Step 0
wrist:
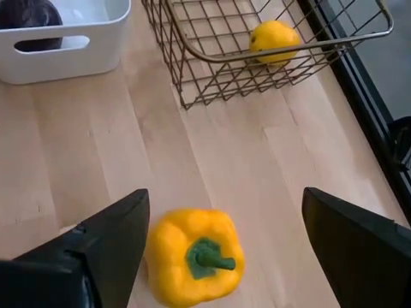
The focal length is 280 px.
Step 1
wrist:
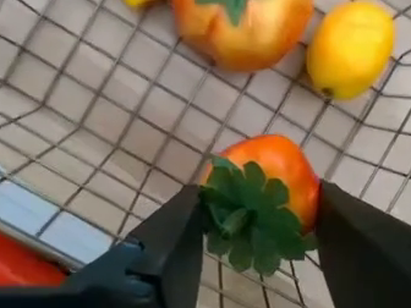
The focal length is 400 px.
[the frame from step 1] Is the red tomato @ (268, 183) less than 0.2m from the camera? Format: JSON {"estimate": true}
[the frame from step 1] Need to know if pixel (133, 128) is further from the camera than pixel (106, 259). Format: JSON {"estimate": true}
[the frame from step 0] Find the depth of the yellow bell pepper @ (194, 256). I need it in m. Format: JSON {"estimate_m": 0.195}
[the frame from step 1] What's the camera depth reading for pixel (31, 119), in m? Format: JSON {"estimate_m": 0.269}
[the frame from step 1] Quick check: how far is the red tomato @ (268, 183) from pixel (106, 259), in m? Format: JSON {"estimate_m": 0.043}
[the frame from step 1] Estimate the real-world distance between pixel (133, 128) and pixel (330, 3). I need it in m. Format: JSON {"estimate_m": 0.163}
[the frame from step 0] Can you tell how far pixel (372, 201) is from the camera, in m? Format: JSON {"estimate_m": 0.344}
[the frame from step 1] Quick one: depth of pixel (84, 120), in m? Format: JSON {"estimate_m": 0.271}
